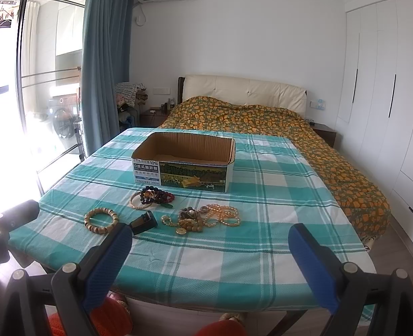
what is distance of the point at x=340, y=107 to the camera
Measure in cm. 253.1
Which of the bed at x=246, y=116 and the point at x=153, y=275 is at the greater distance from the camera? bed at x=246, y=116
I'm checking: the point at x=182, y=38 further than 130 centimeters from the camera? yes
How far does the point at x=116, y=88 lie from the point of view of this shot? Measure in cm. 246.8
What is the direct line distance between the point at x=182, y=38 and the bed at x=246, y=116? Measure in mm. 1407
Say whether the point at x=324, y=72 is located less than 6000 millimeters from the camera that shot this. yes
